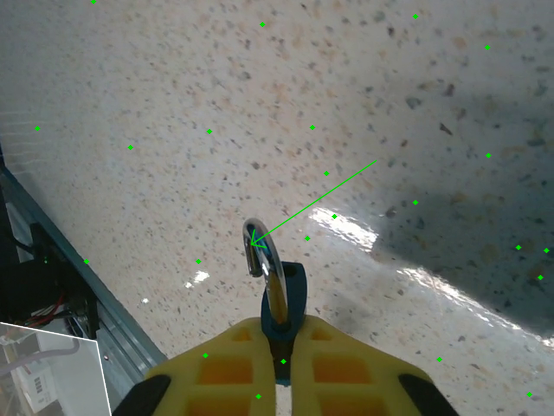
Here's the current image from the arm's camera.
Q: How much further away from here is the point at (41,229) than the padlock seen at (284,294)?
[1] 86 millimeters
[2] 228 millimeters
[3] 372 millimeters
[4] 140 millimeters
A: [3] 372 millimeters
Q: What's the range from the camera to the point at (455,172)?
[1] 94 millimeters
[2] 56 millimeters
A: [1] 94 millimeters
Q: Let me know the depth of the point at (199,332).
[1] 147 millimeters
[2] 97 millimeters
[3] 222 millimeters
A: [3] 222 millimeters
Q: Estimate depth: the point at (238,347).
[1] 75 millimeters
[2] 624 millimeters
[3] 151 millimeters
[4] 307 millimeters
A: [1] 75 millimeters
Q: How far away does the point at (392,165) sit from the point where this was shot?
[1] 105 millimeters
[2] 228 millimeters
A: [1] 105 millimeters
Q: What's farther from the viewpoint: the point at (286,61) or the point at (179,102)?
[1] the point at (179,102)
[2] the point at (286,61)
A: [1] the point at (179,102)
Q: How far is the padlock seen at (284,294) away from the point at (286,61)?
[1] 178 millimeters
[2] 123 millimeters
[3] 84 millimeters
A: [3] 84 millimeters
